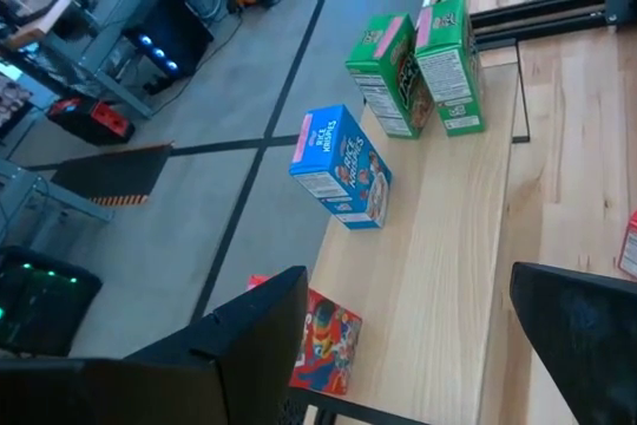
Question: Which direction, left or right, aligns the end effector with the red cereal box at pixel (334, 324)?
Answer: left

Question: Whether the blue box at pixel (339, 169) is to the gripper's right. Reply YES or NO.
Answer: NO

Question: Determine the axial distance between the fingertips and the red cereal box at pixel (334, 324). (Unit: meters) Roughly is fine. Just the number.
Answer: 0.18

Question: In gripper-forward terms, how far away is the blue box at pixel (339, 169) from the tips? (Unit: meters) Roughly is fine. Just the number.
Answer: 0.24

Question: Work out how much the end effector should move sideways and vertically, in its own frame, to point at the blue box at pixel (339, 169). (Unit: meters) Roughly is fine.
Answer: left 0.04 and down 0.02

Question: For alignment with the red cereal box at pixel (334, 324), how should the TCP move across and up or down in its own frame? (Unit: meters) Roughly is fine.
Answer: left 0.04 and down 0.15

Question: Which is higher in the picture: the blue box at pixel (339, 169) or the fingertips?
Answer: the blue box at pixel (339, 169)

